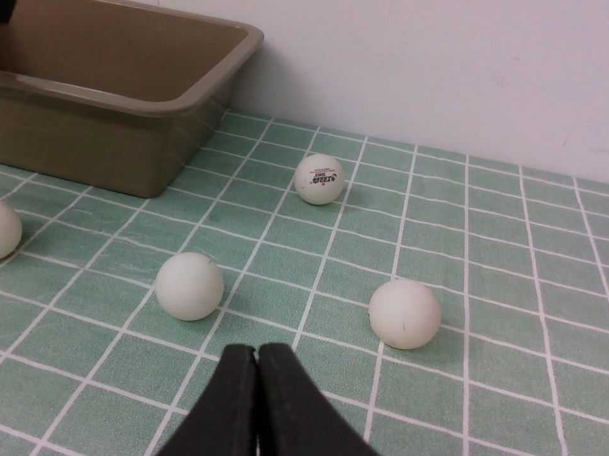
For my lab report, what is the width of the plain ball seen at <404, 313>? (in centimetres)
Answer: Approximately 4.0 centimetres
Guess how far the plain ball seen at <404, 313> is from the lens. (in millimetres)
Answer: Approximately 323 millimetres
